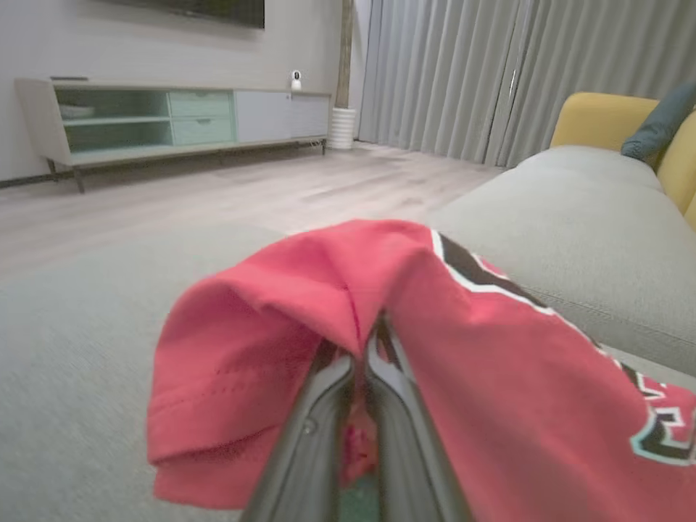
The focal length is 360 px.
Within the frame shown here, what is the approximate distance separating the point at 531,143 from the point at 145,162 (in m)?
3.19

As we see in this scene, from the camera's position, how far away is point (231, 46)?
2606mm

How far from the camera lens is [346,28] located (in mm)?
3308

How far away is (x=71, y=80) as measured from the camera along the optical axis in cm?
165.6

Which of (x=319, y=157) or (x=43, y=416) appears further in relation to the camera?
(x=319, y=157)

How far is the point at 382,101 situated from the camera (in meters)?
3.98

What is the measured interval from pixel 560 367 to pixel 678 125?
2334 mm

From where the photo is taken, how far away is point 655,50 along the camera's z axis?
265.1 centimetres

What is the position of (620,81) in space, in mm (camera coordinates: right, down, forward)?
(2163, -1426, 2824)

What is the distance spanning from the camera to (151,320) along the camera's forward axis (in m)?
0.30

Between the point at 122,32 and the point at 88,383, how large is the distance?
2490 millimetres

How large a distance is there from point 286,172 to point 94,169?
3.833ft

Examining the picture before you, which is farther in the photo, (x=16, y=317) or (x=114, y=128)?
(x=114, y=128)

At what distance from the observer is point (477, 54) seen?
10.928 ft

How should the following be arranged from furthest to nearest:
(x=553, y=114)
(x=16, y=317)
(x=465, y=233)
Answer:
(x=553, y=114)
(x=465, y=233)
(x=16, y=317)

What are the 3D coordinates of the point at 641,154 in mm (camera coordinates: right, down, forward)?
(1521, -552, 1821)

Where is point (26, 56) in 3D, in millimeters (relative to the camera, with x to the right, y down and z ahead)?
(-1538, -979, 1736)

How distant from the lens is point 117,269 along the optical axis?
390mm

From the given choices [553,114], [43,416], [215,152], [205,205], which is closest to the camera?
[43,416]

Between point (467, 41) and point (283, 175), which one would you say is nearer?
point (283, 175)

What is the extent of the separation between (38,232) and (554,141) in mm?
2918

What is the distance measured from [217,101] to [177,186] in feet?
2.07

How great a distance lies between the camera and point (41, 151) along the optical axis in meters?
1.82
